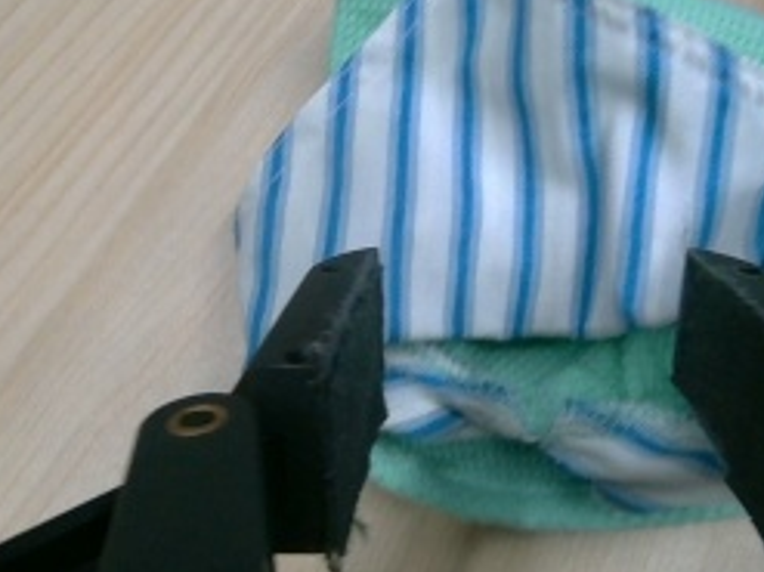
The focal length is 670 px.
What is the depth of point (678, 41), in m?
0.123
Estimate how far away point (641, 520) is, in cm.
14.5
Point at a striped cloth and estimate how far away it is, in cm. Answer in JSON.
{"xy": [539, 143], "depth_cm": 14.4}
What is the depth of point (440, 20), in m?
0.138
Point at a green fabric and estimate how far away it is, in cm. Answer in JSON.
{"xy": [490, 480], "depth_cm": 14.4}
